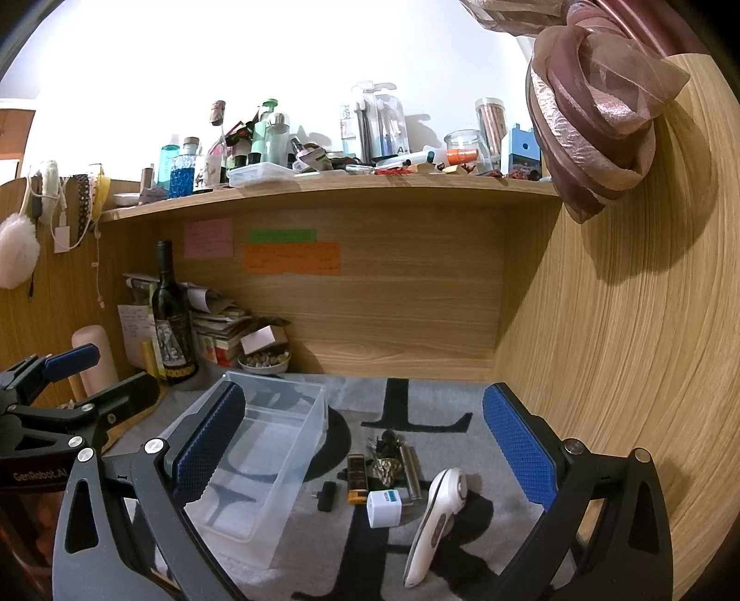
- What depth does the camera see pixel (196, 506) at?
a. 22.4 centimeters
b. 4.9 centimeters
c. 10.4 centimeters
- a. 22.4 centimeters
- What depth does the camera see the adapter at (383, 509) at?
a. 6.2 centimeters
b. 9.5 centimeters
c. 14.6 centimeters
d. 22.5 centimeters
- d. 22.5 centimeters
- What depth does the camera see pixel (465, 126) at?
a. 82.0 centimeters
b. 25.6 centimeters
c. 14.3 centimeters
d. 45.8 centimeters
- d. 45.8 centimeters
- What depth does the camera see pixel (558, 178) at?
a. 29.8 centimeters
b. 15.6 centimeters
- b. 15.6 centimeters
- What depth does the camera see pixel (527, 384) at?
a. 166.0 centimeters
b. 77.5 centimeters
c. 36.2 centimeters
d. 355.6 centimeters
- c. 36.2 centimeters
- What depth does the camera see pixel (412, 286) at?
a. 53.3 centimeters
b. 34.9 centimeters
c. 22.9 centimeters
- a. 53.3 centimeters
